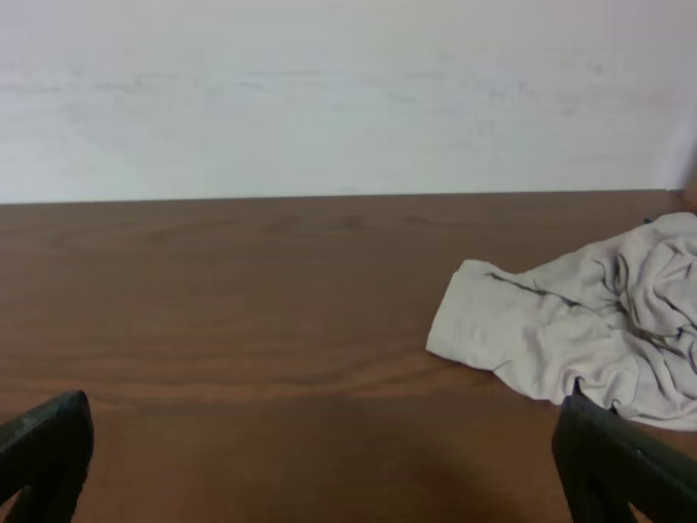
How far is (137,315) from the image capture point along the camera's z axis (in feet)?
1.278

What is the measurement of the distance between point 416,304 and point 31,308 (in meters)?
0.335

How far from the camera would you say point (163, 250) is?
485 mm

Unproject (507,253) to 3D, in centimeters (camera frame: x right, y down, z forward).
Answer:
(16.8, -0.9, 51.0)

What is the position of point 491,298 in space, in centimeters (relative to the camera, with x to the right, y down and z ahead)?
(12.2, 3.2, 41.0)

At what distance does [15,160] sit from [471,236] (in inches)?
21.67

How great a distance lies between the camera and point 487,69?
56.3 cm

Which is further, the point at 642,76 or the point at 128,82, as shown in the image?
the point at 642,76

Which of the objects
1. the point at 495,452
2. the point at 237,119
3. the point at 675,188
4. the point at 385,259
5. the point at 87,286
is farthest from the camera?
the point at 675,188

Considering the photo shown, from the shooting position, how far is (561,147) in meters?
0.627

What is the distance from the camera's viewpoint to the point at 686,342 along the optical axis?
33.6 centimetres

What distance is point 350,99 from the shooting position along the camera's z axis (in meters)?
0.561

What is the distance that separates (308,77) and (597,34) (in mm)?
340

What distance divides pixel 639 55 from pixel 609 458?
2.123 ft

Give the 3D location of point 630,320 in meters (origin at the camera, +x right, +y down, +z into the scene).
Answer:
(0.218, 0.046, 0.375)

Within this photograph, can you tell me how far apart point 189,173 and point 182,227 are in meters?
0.090

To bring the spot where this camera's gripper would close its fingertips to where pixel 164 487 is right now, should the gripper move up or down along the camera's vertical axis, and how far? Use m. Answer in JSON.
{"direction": "down", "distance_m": 0.093}

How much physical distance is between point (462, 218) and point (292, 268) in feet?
0.764

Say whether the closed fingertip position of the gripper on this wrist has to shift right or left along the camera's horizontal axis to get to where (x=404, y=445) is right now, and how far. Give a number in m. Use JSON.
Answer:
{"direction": "right", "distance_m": 0.040}

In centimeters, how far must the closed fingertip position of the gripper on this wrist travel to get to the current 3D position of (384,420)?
22.8

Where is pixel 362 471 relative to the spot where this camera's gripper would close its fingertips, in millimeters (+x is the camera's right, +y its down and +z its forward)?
(13, 88, 181)

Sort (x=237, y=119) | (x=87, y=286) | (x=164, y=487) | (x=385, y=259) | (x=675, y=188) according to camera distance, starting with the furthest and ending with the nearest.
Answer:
(x=675, y=188) > (x=237, y=119) > (x=385, y=259) > (x=87, y=286) > (x=164, y=487)

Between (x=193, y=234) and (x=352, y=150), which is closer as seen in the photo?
(x=193, y=234)

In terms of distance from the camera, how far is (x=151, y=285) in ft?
1.407

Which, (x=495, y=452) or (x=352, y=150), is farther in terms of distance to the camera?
(x=352, y=150)

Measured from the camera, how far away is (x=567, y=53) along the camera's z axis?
22.27 inches

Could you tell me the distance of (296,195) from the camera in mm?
616
